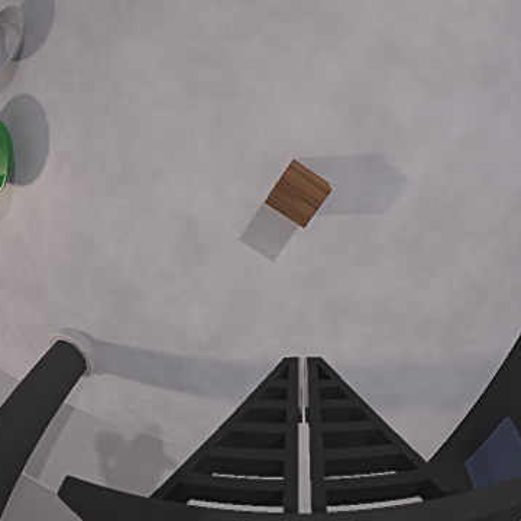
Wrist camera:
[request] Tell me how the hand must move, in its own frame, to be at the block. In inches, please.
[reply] left by 0.1 inches / up by 0.7 inches / forward by 8.1 inches
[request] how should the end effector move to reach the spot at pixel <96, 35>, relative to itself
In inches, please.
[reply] left by 9.1 inches / up by 8.2 inches / forward by 9.8 inches
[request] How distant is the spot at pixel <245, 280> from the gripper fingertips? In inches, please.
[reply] about 10.9 inches
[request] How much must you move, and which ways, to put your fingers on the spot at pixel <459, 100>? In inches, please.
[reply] right by 6.5 inches / up by 4.6 inches / forward by 9.6 inches
